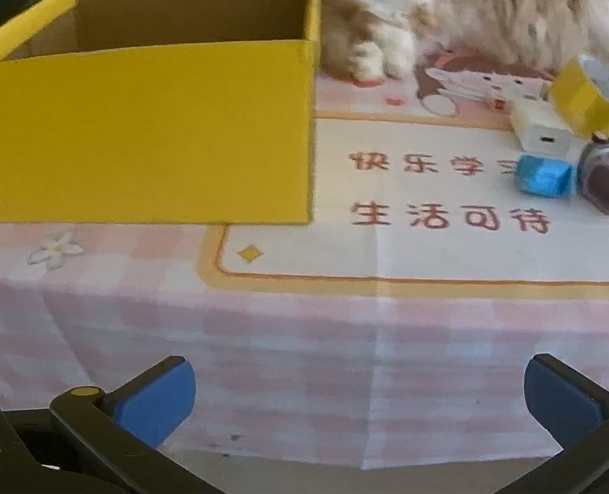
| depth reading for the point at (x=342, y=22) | 50.9 centimeters |
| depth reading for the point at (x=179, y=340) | 28.0 centimeters |
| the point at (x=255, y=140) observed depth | 27.0 centimeters |
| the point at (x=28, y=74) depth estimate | 24.2 centimeters |
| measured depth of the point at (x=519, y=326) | 25.0 centimeters |
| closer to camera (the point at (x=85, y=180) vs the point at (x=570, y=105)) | the point at (x=85, y=180) |
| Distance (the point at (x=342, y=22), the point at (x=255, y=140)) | 30.7 centimeters |
